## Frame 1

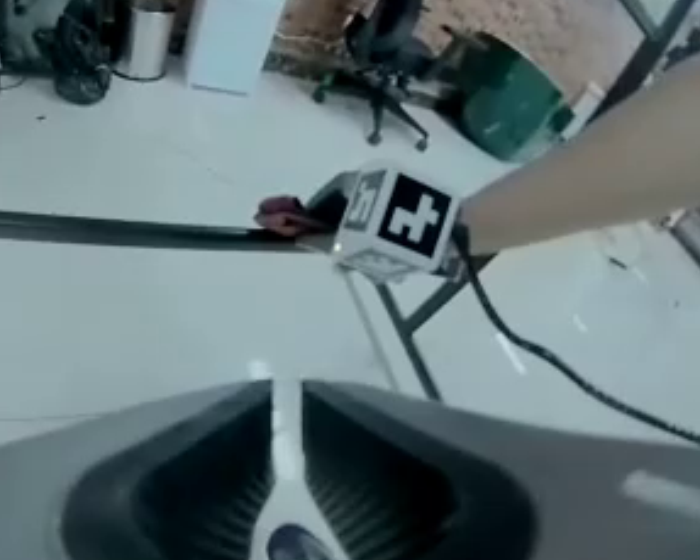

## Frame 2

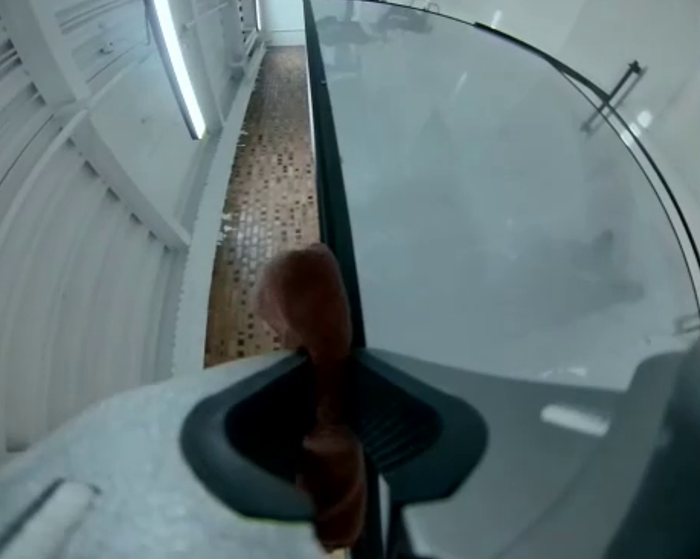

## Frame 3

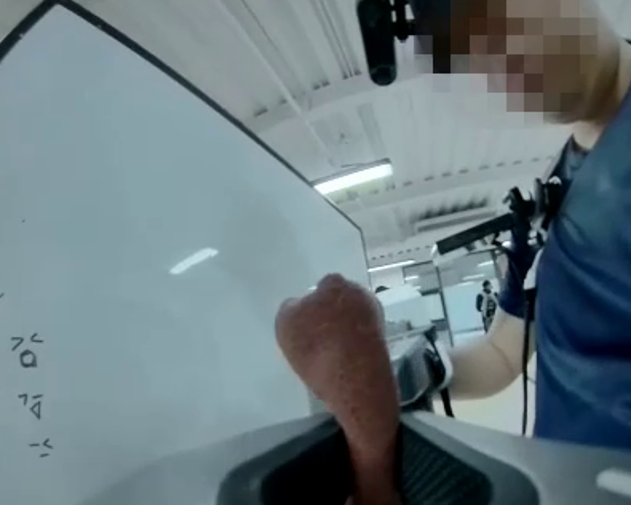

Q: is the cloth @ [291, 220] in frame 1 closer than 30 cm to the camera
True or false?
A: false
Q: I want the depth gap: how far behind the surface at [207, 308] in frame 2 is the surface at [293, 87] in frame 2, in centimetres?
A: 118.4 cm
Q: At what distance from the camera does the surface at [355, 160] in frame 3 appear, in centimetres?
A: 238.9 cm
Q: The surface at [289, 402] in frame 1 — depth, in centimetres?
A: 66.1 cm
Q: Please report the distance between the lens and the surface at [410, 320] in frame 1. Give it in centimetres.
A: 87.6 cm
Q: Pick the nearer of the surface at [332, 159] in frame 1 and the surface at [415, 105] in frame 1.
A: the surface at [332, 159] in frame 1
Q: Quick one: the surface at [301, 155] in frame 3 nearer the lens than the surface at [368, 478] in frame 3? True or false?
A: false
